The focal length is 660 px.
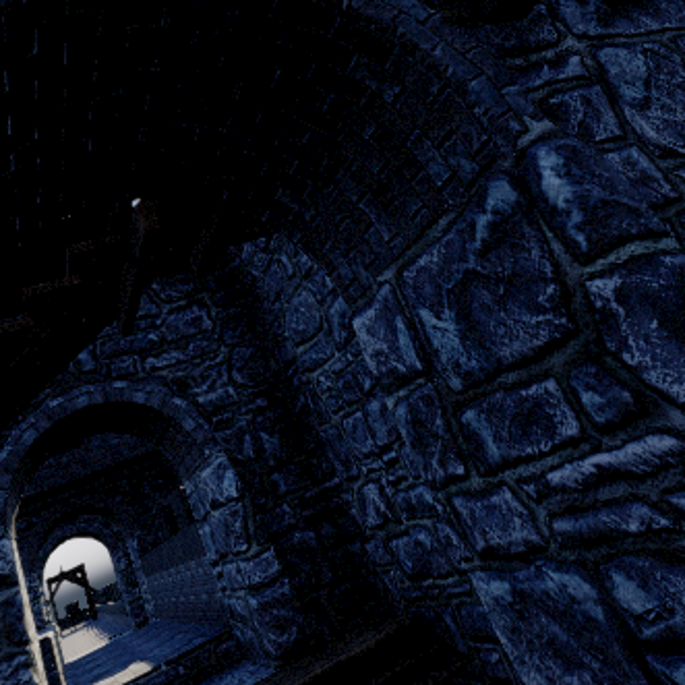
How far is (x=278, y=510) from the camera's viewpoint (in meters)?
10.4

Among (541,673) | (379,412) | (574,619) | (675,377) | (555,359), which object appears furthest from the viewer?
(379,412)

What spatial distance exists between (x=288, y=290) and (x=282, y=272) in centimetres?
29

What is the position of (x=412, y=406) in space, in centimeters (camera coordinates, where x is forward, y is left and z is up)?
(465, -43, -37)

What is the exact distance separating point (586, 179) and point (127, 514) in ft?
65.7

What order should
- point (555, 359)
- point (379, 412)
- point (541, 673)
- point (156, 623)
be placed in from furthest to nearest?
point (156, 623)
point (379, 412)
point (541, 673)
point (555, 359)

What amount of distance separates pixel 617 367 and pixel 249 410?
26.5 ft

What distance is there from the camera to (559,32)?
3.70 meters

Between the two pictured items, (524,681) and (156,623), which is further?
(156,623)

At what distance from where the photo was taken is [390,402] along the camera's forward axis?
4905 millimetres

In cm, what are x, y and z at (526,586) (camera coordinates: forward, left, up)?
(424, -99, -130)

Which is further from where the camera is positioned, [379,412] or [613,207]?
[379,412]

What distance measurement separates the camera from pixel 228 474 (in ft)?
32.8

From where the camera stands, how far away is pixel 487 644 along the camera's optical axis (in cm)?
811

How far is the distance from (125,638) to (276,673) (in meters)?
11.6

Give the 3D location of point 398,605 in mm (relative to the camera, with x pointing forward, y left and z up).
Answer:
(9754, -634, -3317)

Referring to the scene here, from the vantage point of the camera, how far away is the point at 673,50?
4.00 m

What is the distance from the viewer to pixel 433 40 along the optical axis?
318cm

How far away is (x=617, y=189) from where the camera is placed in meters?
3.05

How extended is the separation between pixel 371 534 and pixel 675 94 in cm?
731

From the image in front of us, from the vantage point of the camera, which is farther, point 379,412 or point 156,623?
point 156,623

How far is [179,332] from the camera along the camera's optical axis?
10656 millimetres

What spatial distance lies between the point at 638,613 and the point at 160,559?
14975 mm
